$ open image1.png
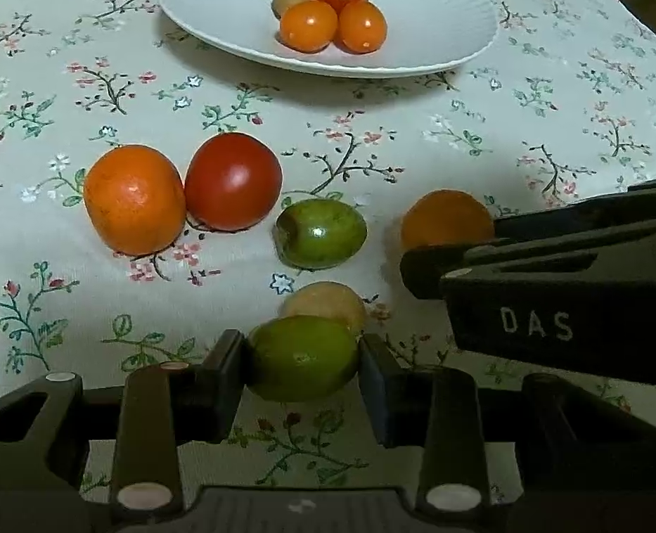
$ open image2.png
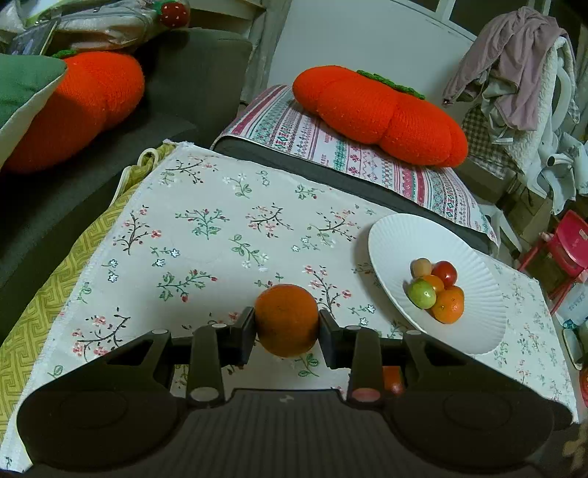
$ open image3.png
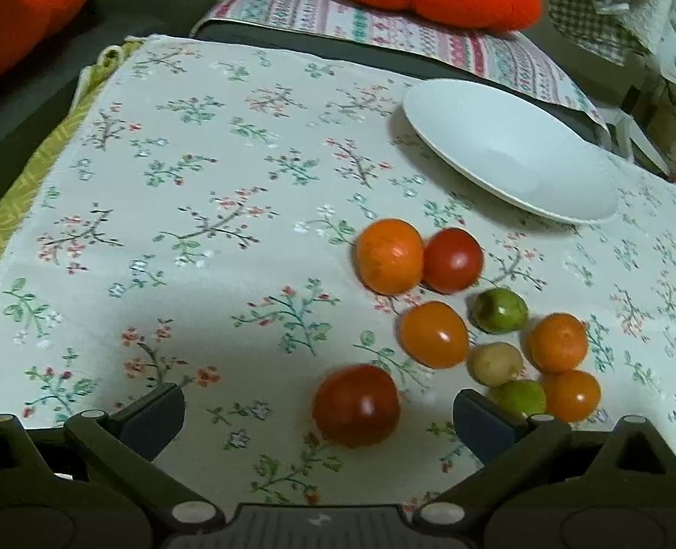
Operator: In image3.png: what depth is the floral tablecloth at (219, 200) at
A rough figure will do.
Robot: around 268 mm
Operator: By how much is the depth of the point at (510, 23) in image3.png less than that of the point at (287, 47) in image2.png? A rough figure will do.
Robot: 1015 mm
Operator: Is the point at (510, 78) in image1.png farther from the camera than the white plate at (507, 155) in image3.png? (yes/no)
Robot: no
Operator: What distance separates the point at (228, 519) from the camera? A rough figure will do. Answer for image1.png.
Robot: around 59 mm
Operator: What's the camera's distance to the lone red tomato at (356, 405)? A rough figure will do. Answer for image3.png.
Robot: around 169 mm
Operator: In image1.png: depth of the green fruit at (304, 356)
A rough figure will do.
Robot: around 138 mm
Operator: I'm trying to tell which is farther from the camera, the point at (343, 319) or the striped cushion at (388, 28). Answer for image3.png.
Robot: the striped cushion at (388, 28)
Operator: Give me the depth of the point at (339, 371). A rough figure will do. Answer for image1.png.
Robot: around 140 mm
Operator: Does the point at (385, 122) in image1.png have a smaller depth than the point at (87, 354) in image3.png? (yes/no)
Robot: no
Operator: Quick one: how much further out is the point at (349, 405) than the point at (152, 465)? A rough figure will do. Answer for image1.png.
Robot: around 106 mm
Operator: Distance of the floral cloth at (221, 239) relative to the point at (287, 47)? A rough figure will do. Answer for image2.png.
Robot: around 1802 mm
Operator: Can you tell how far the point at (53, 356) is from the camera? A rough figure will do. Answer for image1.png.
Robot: around 168 mm
